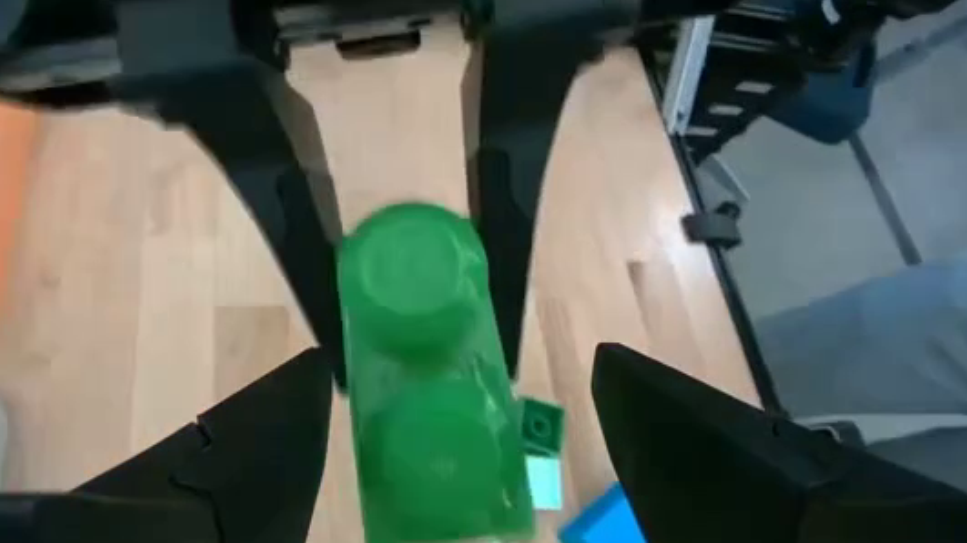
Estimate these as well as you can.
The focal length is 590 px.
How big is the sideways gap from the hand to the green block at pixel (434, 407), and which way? 0.5 centimetres left
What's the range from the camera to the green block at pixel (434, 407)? approx. 9.3 centimetres
